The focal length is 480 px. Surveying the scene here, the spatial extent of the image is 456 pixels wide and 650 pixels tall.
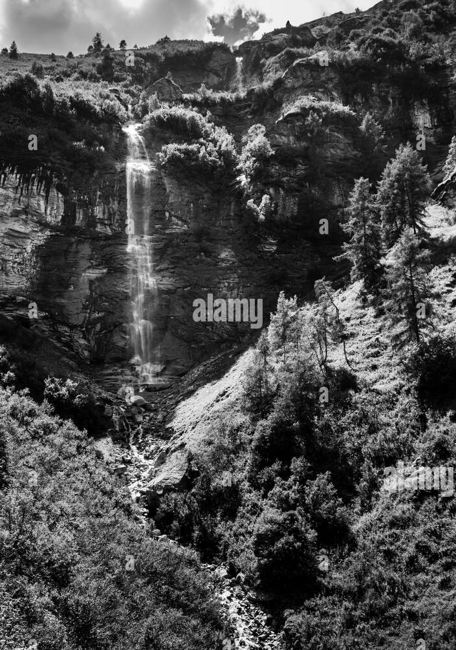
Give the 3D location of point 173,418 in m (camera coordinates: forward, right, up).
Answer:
(41.68, -4.77, -8.10)

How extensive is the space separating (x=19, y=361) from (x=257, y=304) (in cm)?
2613

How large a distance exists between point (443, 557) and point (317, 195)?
168ft

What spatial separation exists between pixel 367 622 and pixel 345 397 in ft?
46.4

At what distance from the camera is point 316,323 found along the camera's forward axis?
36.6m

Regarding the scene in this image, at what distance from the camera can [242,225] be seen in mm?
60937

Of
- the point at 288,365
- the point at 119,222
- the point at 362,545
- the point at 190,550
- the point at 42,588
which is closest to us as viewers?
the point at 42,588

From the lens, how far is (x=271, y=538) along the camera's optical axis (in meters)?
24.8

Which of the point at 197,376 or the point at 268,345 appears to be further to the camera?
the point at 197,376

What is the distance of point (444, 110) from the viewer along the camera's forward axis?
76.2 meters

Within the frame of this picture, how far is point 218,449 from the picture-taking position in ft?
106

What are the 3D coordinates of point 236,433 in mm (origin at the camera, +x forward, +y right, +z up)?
(33694, 591, -7600)

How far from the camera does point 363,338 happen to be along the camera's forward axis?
36.6 meters

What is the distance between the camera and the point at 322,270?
56.7m

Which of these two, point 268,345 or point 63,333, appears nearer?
point 268,345

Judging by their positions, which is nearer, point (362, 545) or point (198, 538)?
point (362, 545)

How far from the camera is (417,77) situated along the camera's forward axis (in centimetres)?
7943

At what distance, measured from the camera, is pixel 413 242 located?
104 ft

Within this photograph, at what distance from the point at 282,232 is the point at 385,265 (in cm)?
1983

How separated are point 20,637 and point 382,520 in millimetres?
16668

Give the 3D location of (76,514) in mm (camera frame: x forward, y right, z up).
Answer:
(23471, -7444, -9332)

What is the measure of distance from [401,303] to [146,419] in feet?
77.2

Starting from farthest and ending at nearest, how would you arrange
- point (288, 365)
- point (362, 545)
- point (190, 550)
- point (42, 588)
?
point (288, 365)
point (190, 550)
point (362, 545)
point (42, 588)
